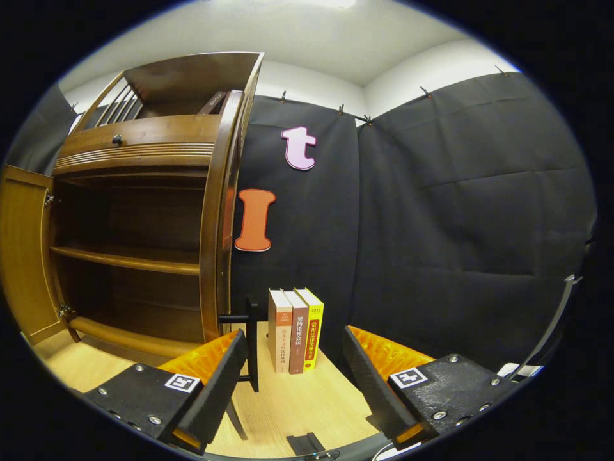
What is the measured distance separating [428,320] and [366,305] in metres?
0.396

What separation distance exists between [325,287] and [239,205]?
0.656 m

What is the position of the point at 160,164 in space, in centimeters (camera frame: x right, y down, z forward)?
(-31.3, -16.7, 34.0)

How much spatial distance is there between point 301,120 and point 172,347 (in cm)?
137.9

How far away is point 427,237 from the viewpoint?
0.778 metres

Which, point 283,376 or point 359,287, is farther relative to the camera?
point 359,287

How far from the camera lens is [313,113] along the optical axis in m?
1.110

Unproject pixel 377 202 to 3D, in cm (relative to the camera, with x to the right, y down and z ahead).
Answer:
(39.3, -17.6, 109.4)

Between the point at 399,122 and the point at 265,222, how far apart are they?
0.987m

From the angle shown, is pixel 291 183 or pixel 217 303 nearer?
pixel 217 303

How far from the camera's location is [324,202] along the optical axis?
1.084m

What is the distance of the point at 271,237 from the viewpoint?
99.4 centimetres

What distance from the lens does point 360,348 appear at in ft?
0.339

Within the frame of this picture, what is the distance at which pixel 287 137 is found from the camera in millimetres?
1026

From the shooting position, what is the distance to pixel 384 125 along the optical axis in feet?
3.435

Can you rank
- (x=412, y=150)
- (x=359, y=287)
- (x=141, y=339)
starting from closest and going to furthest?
(x=141, y=339), (x=412, y=150), (x=359, y=287)

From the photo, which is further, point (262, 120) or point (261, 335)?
point (262, 120)

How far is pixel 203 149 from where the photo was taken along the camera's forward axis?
0.371 m

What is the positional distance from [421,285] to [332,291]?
1.588 feet

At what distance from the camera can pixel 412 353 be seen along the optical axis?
0.086 meters

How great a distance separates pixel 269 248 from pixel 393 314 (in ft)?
2.361

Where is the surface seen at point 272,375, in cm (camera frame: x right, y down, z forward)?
(-9.6, 51.5, 48.8)

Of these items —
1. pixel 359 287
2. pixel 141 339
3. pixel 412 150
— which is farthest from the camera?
pixel 359 287
